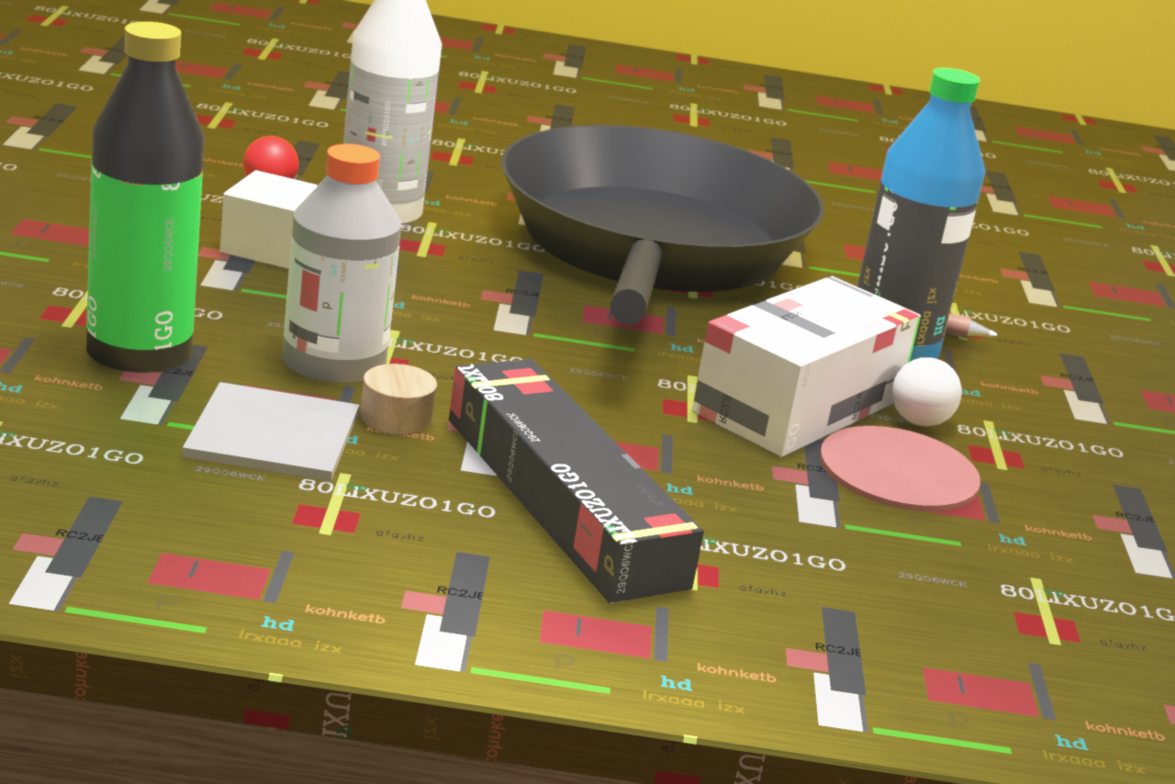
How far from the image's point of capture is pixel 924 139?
122.6cm

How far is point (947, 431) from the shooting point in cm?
120.0

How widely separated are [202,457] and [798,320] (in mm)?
370

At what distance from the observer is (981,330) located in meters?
1.331

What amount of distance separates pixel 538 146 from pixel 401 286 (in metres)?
0.231

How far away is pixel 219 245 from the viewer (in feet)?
4.253

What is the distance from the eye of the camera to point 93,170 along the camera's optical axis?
1076mm

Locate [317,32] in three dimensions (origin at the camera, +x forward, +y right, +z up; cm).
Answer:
(176.4, -25.0, 33.2)

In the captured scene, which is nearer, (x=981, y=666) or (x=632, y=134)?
(x=981, y=666)

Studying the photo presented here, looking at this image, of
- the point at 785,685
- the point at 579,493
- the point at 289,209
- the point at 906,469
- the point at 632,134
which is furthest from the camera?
the point at 632,134

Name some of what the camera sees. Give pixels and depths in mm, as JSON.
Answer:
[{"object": "bottle", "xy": [341, 272], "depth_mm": 1108}, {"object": "ball", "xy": [926, 392], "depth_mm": 1176}]

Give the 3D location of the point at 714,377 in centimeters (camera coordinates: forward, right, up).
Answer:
(115.4, 7.7, 0.9)

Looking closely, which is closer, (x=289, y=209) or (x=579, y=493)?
(x=579, y=493)

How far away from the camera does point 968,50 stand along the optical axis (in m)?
1.862

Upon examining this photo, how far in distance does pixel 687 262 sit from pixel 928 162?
0.184m

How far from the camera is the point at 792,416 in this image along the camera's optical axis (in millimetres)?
1125

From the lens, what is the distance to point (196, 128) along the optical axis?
1077 mm

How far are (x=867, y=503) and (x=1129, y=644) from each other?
0.562 feet
